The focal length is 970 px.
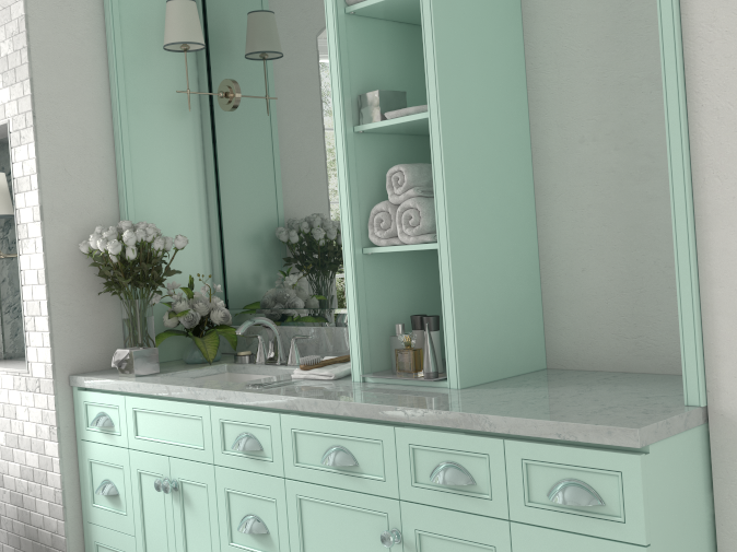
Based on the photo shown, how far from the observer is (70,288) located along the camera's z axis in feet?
14.0

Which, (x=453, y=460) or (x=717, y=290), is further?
(x=453, y=460)

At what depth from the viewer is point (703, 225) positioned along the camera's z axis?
2.34 metres

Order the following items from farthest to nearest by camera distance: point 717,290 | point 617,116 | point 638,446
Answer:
point 617,116
point 717,290
point 638,446

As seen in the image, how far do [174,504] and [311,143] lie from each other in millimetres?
1537

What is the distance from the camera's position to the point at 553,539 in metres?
2.38

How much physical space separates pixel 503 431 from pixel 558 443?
147 millimetres

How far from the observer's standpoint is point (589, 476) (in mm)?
2294

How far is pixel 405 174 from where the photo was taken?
3.15 metres

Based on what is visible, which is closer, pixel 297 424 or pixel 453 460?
pixel 453 460

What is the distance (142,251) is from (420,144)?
139 centimetres

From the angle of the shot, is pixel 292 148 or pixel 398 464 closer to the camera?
pixel 398 464

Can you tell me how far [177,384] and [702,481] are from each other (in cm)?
201

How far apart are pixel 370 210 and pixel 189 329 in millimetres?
1309

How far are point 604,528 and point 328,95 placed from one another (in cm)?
229

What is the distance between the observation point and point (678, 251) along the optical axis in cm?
238

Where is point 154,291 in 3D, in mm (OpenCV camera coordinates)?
(-897, 63, 4162)

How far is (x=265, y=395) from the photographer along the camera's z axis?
3.21 meters

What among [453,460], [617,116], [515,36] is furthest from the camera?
[515,36]

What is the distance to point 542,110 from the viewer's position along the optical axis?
3188 millimetres

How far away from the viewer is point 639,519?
7.19 ft

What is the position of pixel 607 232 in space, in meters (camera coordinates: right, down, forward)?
(0.76, -0.14, 3.04)

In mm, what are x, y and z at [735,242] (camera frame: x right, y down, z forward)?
(885, -81, 2280)
